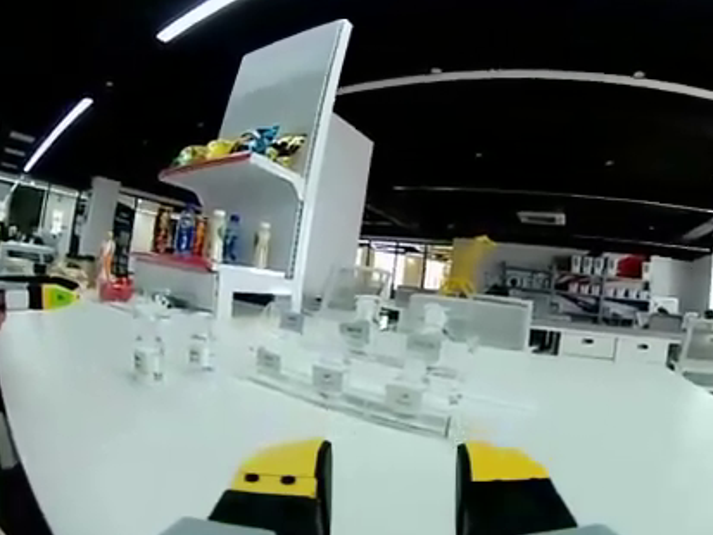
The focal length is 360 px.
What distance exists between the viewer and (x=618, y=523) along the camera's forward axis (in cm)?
18.3

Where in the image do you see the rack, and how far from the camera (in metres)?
[358, 371], 0.486 metres

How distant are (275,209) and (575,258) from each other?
5197 mm

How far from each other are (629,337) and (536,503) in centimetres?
256.8

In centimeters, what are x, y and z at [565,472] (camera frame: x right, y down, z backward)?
(21.3, 21.8, -29.3)

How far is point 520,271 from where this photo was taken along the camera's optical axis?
5202 millimetres

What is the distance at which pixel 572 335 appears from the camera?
6.952ft

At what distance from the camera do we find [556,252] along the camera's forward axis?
5144 mm

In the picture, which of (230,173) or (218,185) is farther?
(218,185)

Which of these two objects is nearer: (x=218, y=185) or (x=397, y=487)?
(x=397, y=487)

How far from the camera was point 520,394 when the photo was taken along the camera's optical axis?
59.7 cm

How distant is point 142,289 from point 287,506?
1.563 meters

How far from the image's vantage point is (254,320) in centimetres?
118.5

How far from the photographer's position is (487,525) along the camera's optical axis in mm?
61

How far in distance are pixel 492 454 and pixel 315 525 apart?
55 millimetres

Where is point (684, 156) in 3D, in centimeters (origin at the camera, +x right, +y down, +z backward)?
(351.0, -124.5, -262.2)

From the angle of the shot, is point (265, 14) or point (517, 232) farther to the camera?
point (517, 232)

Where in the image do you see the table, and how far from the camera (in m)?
(660, 458), 0.279 m

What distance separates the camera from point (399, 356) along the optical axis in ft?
1.590
